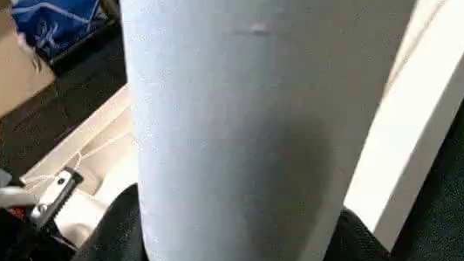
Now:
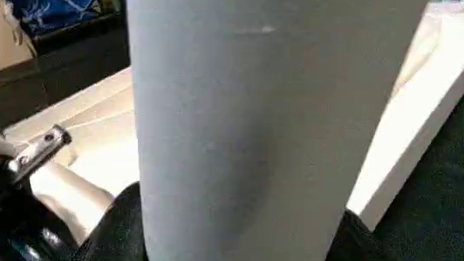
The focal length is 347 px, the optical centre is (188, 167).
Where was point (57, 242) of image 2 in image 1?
out of view
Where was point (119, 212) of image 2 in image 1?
on the gripper
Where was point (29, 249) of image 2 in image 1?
out of view
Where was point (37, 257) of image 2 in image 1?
out of view
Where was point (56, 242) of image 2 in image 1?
out of view
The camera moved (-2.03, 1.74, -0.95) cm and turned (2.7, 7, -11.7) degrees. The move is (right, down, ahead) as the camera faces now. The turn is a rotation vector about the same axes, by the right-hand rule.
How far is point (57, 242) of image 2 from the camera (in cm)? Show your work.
Same point in image 1: out of view, so can't triangulate
Estimated depth ≈ 21.7 cm
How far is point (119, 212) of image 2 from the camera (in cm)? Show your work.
Same point in image 1: it moves with the camera, so can't triangulate
Estimated depth ≈ 8.0 cm
